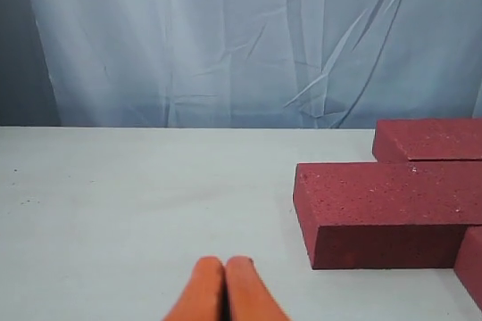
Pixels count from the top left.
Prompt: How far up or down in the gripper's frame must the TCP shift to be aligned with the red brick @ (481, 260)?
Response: 122 mm down.

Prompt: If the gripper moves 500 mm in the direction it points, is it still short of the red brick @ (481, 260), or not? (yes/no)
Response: No.

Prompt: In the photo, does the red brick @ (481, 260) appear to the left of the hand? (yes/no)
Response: No.

